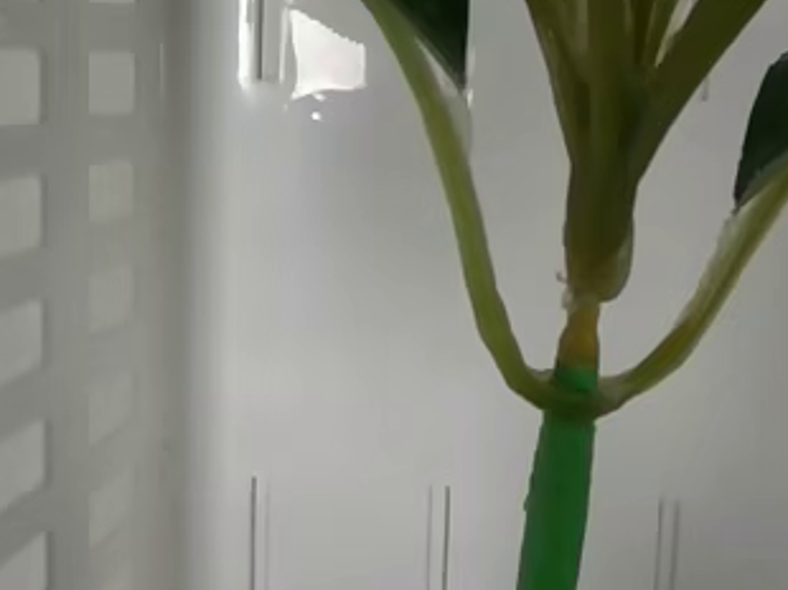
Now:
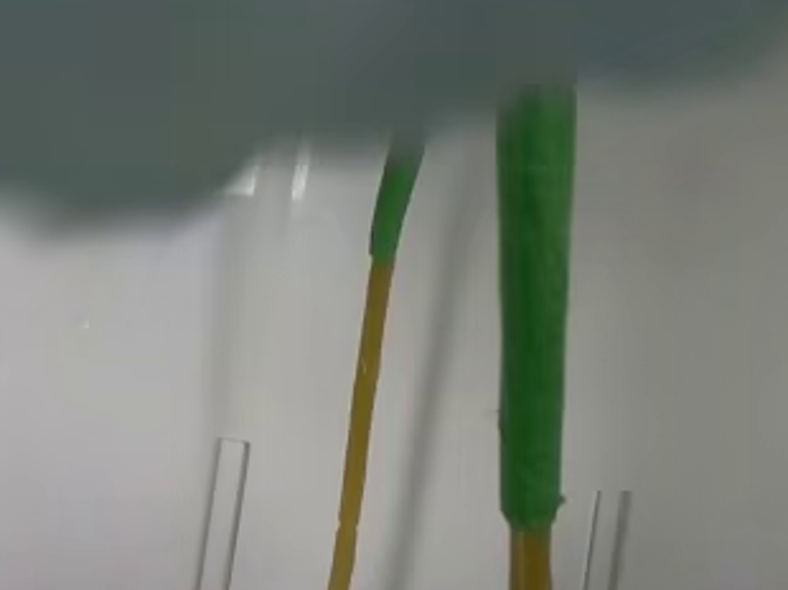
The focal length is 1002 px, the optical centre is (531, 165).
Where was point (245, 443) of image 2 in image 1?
[448, 494]
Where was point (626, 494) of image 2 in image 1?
[678, 502]
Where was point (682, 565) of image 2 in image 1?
[712, 543]
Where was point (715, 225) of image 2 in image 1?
[718, 344]
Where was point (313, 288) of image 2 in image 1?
[478, 402]
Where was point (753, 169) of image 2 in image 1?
[740, 309]
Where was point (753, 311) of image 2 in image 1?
[745, 394]
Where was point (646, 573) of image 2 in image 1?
[691, 549]
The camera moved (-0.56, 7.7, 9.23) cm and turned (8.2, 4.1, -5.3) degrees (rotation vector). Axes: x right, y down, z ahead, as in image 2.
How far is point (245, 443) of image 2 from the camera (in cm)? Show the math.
Match in image 1: (448, 494)
Lens distortion: small
Without the rotation = (448, 494) rotated by (-8.2, -4.1, 5.3) degrees = (329, 653)
Shift in y = 653 - 443 = 210 px
Pixels from centre = 653 - 165 = 488 px
Depth = (focal length * move down - pixels from centre * move ahead) / shift = (1002 * 7.7 - 488 * 9.23) / 210 = (7715.4 - 4504.24) / 210 = 3211.16 / 210 = 15.3 cm
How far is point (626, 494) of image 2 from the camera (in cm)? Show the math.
Match in image 1: (678, 502)
Lens distortion: small
Without the rotation = (678, 502) rotated by (-8.2, -4.1, 5.3) degrees = (572, 677)
Shift in y = 677 - 494 = 183 px
Pixels from centre = 677 - 165 = 512 px
Depth = (focal length * move down - pixels from centre * move ahead) / shift = (1002 * 7.7 - 512 * 9.23) / 183 = (7715.4 - 4725.76) / 183 = 2989.64 / 183 = 16.3 cm
